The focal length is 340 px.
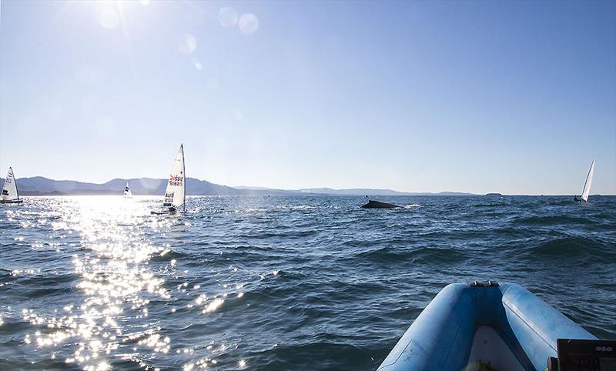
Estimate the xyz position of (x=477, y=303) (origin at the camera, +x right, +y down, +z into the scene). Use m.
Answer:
(2.99, 2.09, 6.06)

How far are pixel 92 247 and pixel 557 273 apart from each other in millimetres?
21140

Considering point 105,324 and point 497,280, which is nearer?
point 105,324

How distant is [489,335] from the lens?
18.7 ft

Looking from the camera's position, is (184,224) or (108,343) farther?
(184,224)

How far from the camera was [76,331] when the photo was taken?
6.98 metres

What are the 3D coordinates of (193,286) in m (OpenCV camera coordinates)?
(-3.47, 3.08, 10.39)

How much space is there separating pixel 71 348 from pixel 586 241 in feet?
65.6

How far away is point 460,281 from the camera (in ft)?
33.9

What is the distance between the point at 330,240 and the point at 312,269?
301 inches

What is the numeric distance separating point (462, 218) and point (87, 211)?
2600 inches

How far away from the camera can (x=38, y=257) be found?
1548 centimetres

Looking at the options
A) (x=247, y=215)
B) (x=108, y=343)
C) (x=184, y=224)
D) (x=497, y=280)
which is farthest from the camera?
(x=247, y=215)

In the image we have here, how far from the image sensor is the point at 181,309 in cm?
835

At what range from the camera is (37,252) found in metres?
17.1

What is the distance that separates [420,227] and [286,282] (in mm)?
18053

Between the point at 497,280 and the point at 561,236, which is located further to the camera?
the point at 561,236

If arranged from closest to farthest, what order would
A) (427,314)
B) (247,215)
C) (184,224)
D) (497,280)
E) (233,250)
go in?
1. (427,314)
2. (497,280)
3. (233,250)
4. (184,224)
5. (247,215)

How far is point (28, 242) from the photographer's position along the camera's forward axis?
20.4 m

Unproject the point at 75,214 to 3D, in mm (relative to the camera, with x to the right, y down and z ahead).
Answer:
(-36994, 4586, 54312)

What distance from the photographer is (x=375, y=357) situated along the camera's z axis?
19.1 ft

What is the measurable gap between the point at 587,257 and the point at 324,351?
521 inches

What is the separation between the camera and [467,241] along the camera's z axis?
18.6 meters
